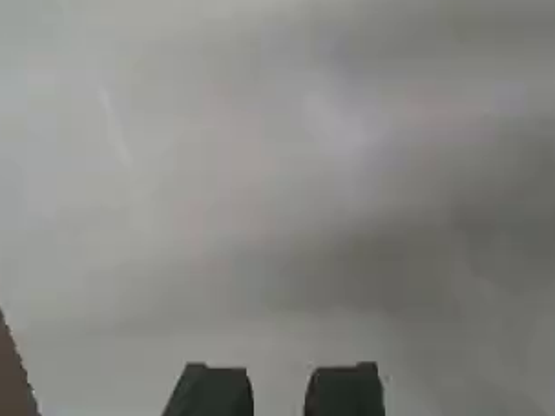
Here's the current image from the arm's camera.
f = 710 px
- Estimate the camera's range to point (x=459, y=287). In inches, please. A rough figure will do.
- Somewhere near 9 inches.
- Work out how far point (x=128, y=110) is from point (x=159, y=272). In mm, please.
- Around 61 millimetres, point to point.
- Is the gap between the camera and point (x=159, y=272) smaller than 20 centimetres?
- no
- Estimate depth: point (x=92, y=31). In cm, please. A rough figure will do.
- Estimated at 25 centimetres.
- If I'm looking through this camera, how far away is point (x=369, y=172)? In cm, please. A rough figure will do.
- I'd say 23 centimetres.
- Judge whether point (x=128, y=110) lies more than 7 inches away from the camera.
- yes
